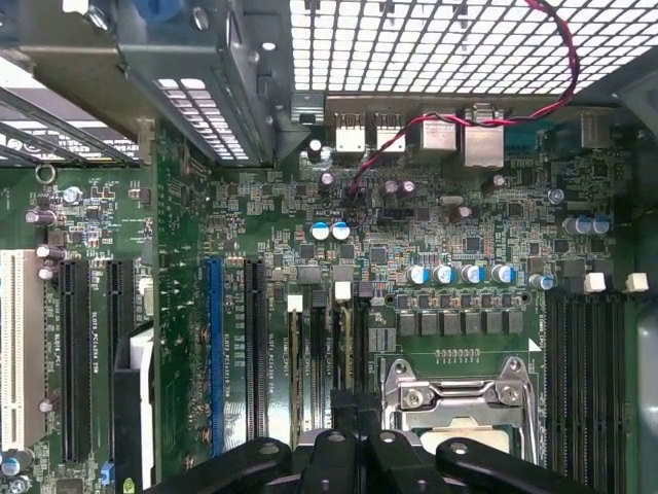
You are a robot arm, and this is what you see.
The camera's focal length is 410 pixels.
**What's the camera depth reading for the socket seen at 458,412? Round it.**
19 centimetres

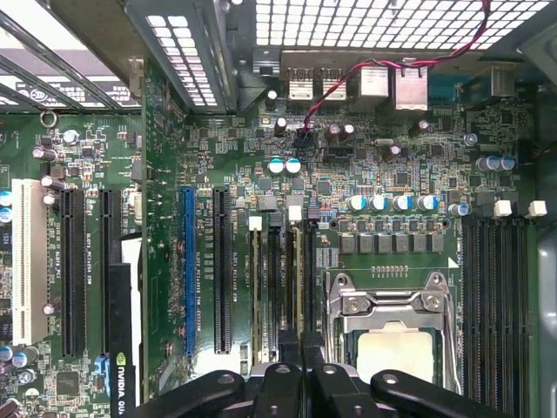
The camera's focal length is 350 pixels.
**What's the camera depth reading for the silver square processor socket seen at 397,306? Round it.**
19 centimetres

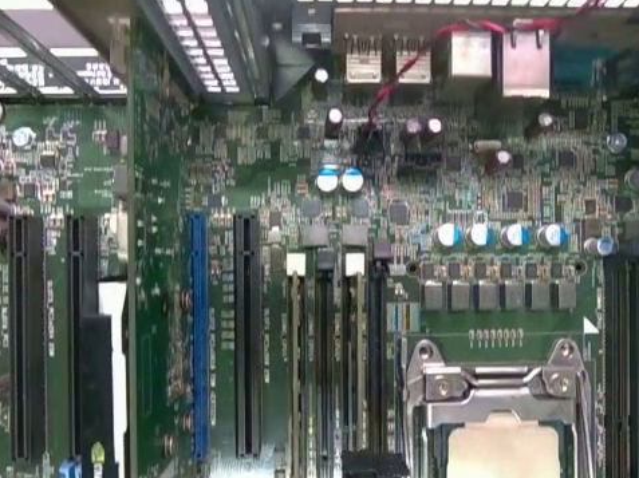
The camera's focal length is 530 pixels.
**What's the camera depth reading for the spot at pixel 523,293? Round it.**
20 centimetres

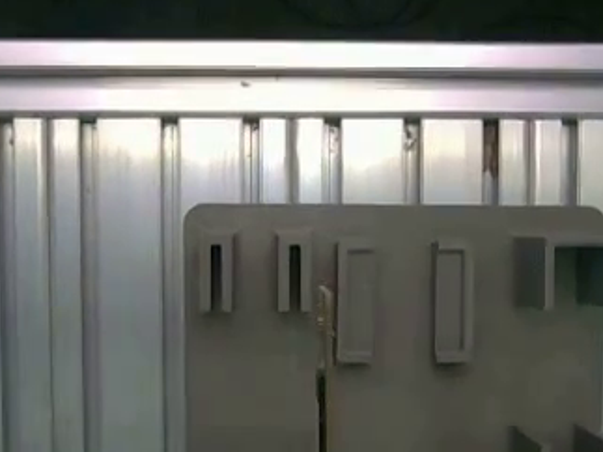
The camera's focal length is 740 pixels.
**What's the camera depth reading for the grey tray seen at 398,436? Round it.**
36 centimetres

